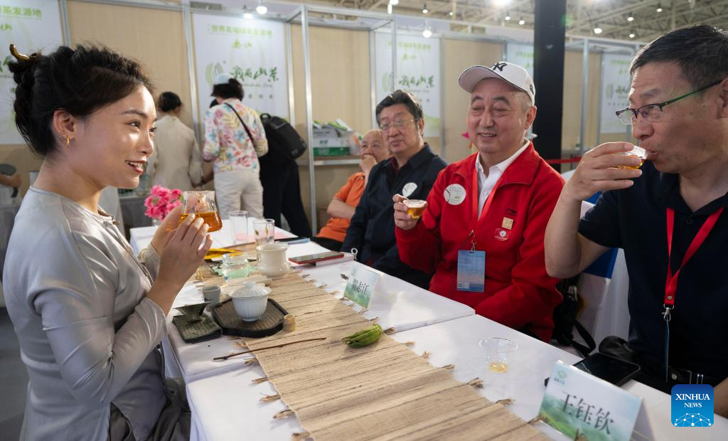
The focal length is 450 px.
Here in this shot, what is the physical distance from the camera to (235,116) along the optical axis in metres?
4.28

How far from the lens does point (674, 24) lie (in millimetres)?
14164

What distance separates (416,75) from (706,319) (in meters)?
5.40

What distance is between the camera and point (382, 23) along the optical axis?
18.7 feet

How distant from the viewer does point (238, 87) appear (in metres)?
4.34

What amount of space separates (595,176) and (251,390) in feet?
3.37

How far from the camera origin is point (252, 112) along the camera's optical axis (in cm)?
440

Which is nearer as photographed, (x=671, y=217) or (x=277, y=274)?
(x=671, y=217)

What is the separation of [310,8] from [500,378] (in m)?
5.04

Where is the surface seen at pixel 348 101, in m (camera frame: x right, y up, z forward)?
(-0.20, 1.55, 5.90)

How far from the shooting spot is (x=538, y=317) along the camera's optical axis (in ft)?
5.62

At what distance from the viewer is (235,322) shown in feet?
4.24

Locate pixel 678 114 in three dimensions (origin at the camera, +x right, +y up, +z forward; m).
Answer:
(0.82, 0.28, 1.18)

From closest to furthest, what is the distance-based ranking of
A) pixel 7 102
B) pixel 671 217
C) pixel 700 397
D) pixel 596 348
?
pixel 700 397, pixel 671 217, pixel 596 348, pixel 7 102

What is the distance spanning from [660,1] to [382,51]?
1056cm

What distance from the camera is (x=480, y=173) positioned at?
2.08 meters

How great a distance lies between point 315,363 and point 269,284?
2.23ft

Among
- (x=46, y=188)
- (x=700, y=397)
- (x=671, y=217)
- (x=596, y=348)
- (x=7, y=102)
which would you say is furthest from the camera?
(x=7, y=102)

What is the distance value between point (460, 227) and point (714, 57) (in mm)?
1052

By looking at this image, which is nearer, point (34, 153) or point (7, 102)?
point (34, 153)

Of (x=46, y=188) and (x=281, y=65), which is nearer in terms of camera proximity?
(x=46, y=188)

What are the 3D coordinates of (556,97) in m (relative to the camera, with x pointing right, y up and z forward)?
(1.99, 1.27, 4.70)

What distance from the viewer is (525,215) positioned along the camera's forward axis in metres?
1.79
